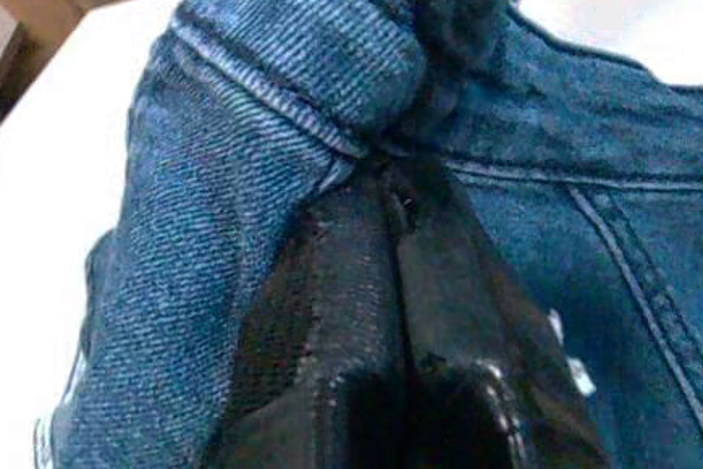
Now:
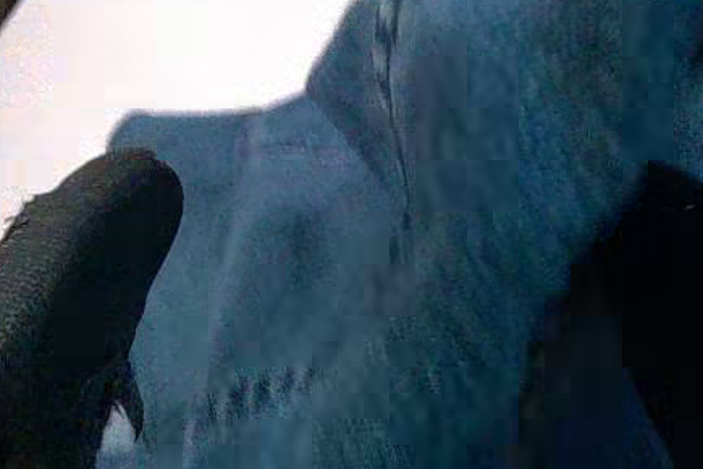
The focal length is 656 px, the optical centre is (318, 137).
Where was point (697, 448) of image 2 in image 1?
on the gripper
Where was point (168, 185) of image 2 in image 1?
on the gripper
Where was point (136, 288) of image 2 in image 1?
on the gripper
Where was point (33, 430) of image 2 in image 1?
on the gripper
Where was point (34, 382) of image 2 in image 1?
on the gripper
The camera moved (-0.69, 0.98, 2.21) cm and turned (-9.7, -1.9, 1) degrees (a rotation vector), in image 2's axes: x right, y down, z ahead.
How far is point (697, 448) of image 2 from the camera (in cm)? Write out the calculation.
Match in image 1: it moves with the camera, so can't triangulate
Estimated depth ~ 7.0 cm
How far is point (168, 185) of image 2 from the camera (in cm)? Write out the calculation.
Match in image 1: it moves with the camera, so can't triangulate
Estimated depth ~ 10.0 cm
